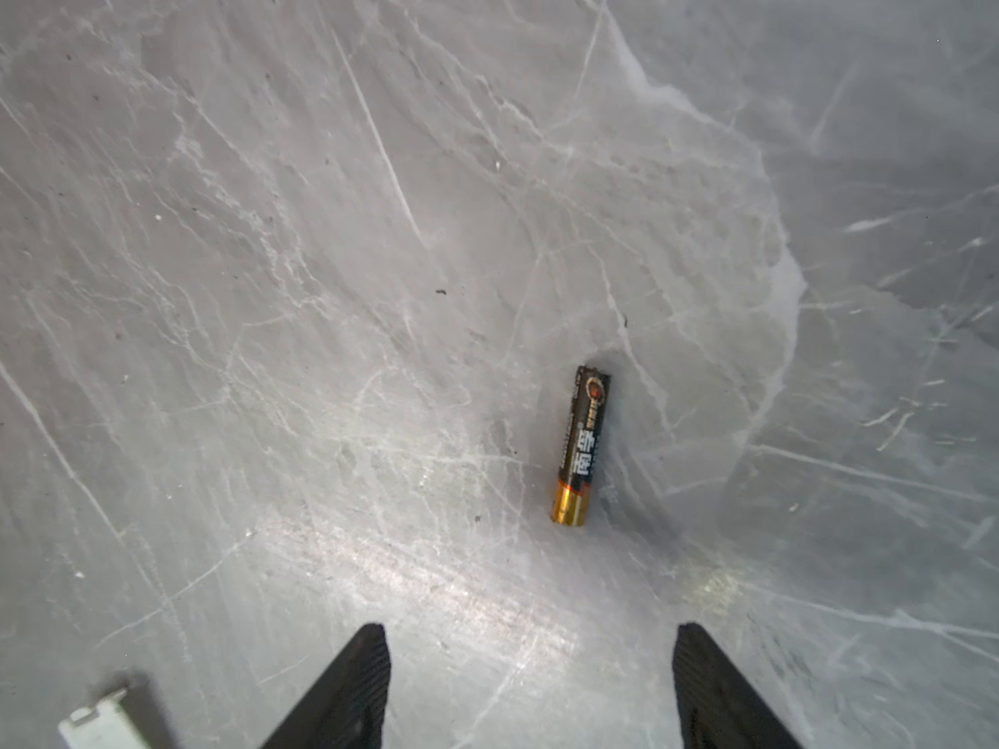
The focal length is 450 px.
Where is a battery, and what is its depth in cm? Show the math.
Location: (591, 381)
Opposite edges: (566, 525), (595, 369)
Apparent size = √((595 - 566)² + (525 - 369)²) = 159 px
Actual size ≈ 4.2 cm
Distance = focal length · actual size / apparent size = 450 · 4.2 / 159 = 11.9 cm
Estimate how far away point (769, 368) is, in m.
0.130
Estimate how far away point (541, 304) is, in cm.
13.7
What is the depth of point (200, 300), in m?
0.150
